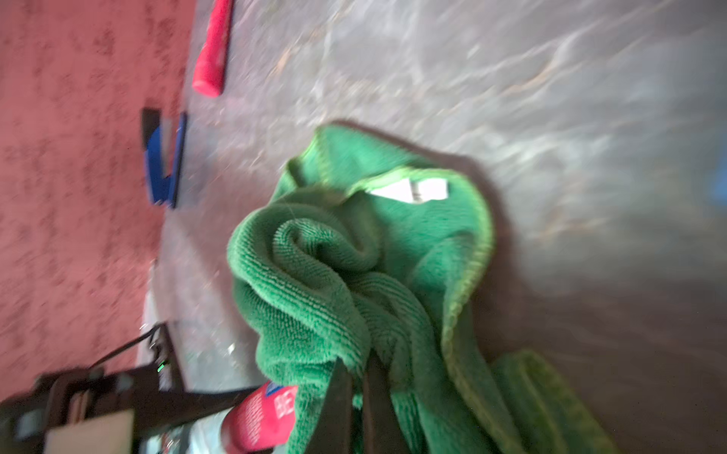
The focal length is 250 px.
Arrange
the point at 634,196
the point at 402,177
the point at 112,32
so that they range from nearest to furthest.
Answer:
the point at 634,196 → the point at 402,177 → the point at 112,32

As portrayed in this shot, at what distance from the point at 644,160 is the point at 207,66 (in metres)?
0.372

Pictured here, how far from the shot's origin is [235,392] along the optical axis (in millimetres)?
173

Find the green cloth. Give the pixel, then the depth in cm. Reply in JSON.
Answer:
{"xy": [315, 294], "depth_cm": 9.0}

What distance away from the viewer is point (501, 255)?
3.48 inches

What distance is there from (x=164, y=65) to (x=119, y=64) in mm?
68

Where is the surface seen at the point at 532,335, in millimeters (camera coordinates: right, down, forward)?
(55, 34, 81)

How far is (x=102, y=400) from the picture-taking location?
13.7 centimetres

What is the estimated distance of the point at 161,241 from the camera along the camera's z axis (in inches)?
20.43

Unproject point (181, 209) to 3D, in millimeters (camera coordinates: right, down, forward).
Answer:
(-293, -21, 422)

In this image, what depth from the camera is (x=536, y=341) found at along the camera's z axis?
3.14 inches

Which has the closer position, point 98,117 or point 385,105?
point 385,105

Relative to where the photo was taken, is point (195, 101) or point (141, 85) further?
point (141, 85)

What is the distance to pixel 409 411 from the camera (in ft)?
0.262

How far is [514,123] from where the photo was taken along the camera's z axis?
0.088m

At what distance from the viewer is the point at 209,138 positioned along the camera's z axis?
33.9 centimetres

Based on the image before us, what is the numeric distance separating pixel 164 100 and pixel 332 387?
649mm

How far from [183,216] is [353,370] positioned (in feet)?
1.427
